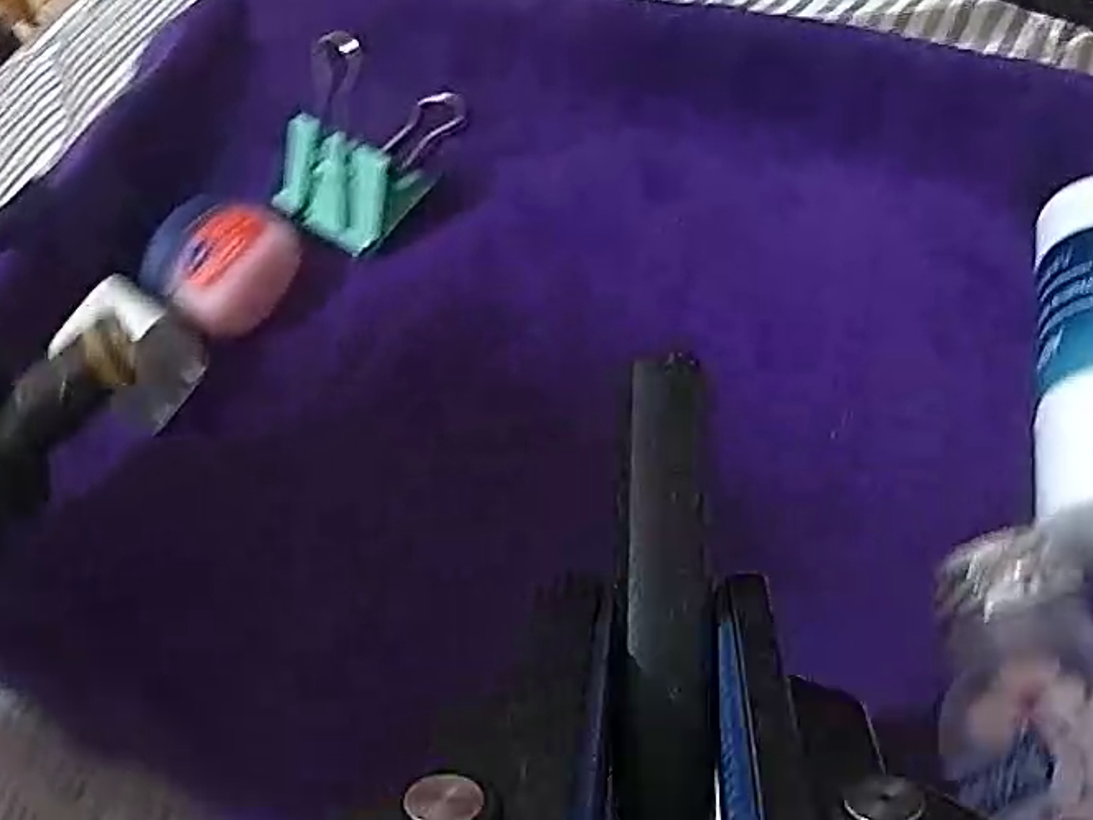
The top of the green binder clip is 3 cm above the table.
